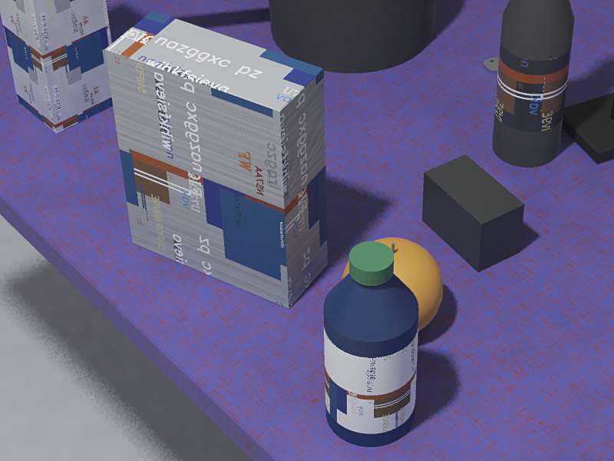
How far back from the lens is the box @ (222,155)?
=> 106.6 cm
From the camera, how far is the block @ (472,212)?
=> 113.7 cm
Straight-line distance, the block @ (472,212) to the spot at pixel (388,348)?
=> 21.3 cm
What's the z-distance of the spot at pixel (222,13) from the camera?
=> 145.7 cm
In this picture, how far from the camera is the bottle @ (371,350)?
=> 96.1 cm
